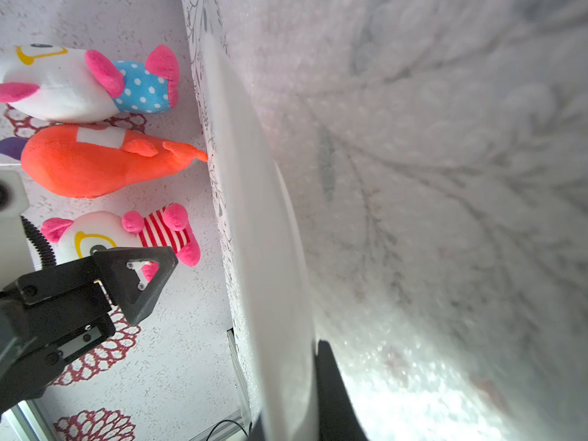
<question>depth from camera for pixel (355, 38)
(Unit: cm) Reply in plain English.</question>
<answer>In camera coordinates, pixel (355, 38) has a depth of 9.1 centimeters.</answer>
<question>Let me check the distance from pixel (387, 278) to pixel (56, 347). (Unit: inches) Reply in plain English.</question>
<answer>From pixel (387, 278) to pixel (56, 347) it is 8.6 inches.</answer>
